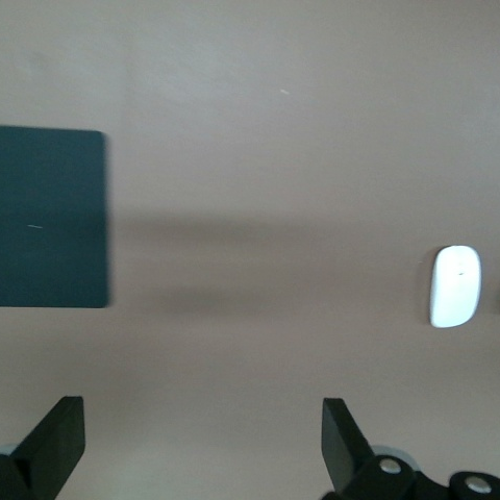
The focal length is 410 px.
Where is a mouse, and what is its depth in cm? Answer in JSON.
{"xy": [456, 276], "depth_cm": 50.9}
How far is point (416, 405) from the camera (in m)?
0.587
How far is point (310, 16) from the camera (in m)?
0.424
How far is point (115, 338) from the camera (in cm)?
50.7
